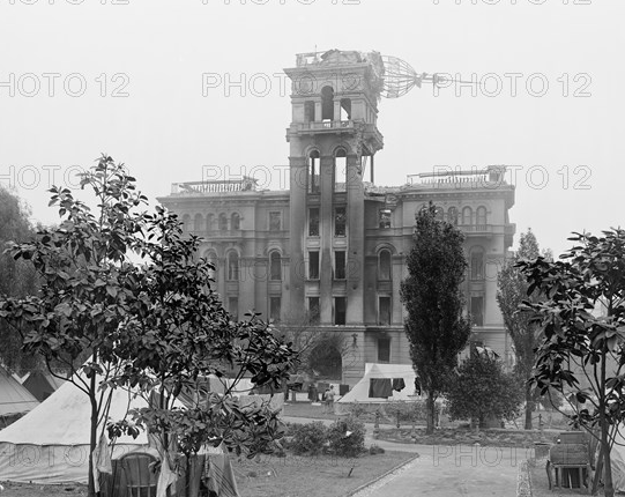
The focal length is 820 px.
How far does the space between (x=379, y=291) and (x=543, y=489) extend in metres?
47.5

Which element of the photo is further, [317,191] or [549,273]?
[317,191]

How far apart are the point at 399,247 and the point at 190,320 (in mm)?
56980

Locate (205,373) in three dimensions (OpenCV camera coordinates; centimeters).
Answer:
(-128, 149, 975)

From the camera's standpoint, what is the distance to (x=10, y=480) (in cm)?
1963

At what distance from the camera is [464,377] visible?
108ft

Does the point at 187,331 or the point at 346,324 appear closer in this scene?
the point at 187,331

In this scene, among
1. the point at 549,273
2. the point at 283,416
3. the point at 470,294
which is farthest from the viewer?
the point at 470,294

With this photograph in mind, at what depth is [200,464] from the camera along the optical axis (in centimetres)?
1637

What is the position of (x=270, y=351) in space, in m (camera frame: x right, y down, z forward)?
(-0.49, 1.22, 9.64)

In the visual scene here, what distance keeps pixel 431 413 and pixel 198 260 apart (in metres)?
24.5

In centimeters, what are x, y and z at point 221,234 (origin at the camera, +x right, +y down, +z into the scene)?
(-762, -121, 6847)

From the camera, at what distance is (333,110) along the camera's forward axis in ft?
215

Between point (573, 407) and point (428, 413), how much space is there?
24.3 meters

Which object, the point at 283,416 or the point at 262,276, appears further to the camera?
the point at 262,276

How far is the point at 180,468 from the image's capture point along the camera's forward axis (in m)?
10.6

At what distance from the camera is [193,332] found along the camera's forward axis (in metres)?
9.42

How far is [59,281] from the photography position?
917cm

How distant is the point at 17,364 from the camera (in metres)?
32.0

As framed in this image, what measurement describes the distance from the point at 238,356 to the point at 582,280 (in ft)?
13.3

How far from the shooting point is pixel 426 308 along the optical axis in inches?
1353

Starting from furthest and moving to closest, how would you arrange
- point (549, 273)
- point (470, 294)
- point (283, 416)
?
1. point (470, 294)
2. point (283, 416)
3. point (549, 273)

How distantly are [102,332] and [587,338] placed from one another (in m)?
5.31
